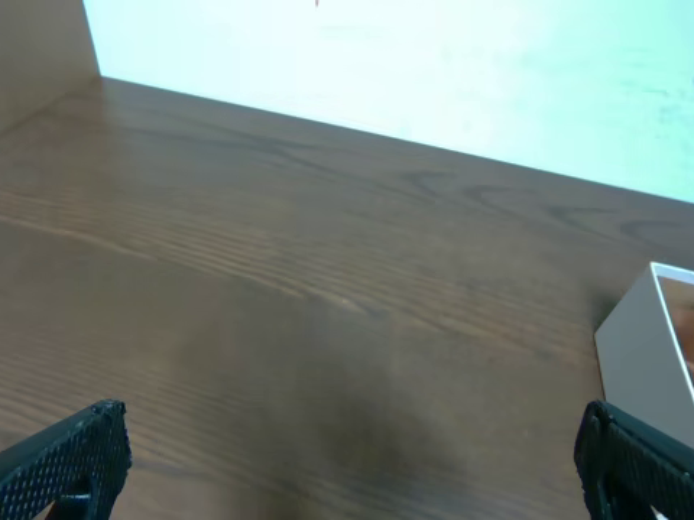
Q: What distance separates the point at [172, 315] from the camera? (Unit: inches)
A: 16.6 inches.
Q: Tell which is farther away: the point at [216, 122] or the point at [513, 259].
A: The point at [216, 122].
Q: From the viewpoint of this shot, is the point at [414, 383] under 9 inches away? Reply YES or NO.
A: NO.
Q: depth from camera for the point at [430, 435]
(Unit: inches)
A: 14.4 inches.
